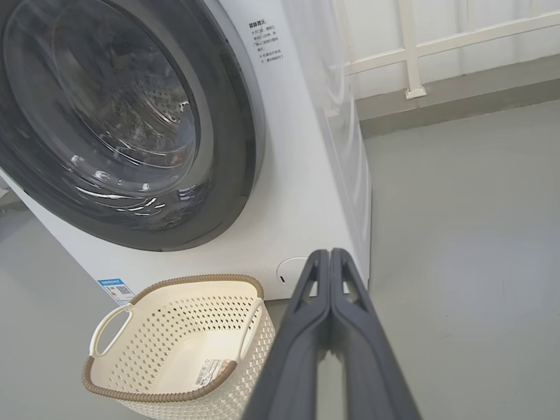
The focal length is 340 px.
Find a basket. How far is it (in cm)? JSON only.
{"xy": [176, 367], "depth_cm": 63.4}
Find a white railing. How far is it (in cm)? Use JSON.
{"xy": [427, 47], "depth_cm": 111.0}
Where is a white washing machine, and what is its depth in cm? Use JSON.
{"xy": [225, 141], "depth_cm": 43.1}
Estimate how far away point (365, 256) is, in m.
0.638
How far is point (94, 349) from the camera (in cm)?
54.6
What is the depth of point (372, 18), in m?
1.091
